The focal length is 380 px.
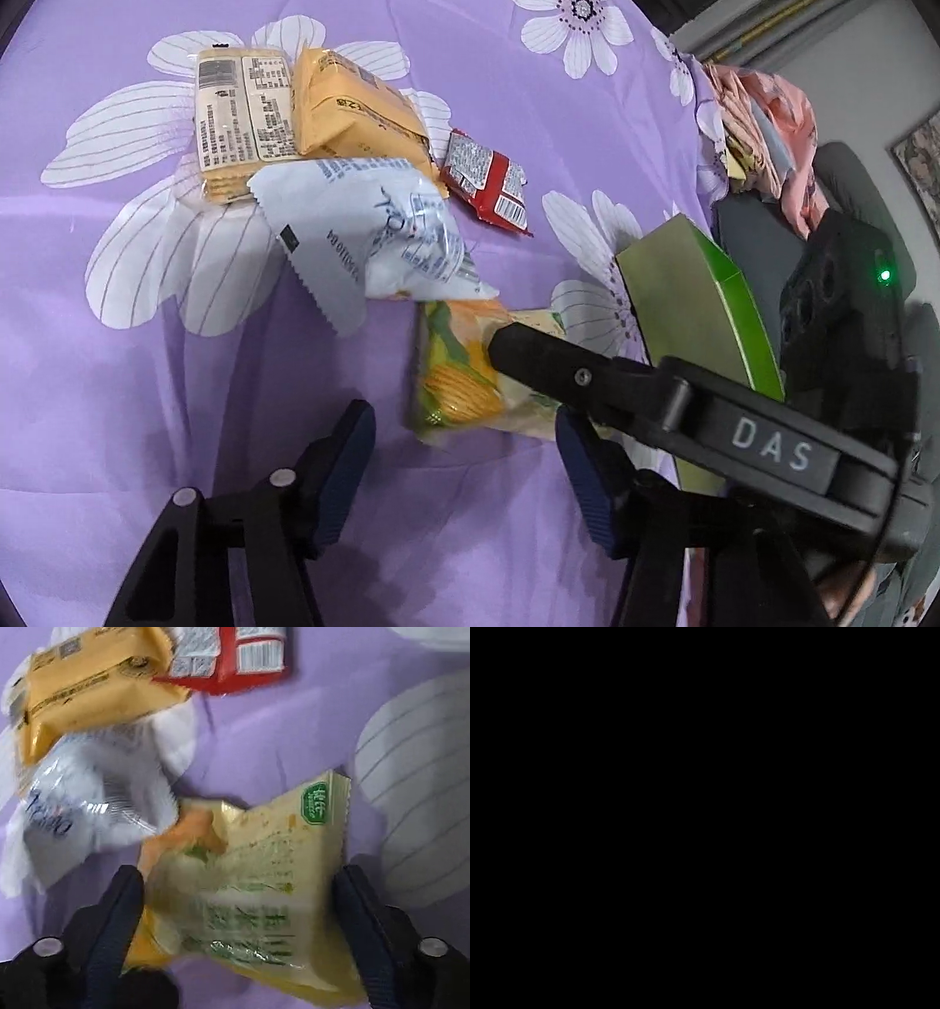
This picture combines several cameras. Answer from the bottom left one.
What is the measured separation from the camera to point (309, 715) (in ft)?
0.474

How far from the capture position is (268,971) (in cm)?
10.7

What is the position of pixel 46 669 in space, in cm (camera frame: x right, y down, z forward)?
(-10.4, -7.8, 18.0)

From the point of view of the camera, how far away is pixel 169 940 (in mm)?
125

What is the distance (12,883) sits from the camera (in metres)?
0.211

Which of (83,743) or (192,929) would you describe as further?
(83,743)

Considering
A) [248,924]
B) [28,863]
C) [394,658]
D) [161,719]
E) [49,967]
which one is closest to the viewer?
[49,967]

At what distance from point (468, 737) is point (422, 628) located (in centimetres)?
5.2

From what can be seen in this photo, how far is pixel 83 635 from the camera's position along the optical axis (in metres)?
0.188

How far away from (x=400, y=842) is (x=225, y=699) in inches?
3.86

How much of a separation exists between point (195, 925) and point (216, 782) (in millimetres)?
62

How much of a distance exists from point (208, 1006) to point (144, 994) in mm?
46

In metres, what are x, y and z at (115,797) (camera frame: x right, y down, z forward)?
(-0.045, -0.007, 0.140)

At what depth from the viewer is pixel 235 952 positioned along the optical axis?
0.366 ft

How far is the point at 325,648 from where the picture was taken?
0.486 feet

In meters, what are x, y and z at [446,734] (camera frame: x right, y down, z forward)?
(0.074, -0.027, 0.117)

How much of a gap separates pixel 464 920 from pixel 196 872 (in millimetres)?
88

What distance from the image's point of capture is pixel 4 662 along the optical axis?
31.0 cm

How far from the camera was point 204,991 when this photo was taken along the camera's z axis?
0.136 metres

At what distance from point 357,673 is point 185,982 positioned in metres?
0.139

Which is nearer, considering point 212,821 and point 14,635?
point 212,821

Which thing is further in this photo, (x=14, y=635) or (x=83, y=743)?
(x=14, y=635)

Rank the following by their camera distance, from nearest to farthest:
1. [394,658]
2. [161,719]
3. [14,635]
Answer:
[394,658] → [161,719] → [14,635]
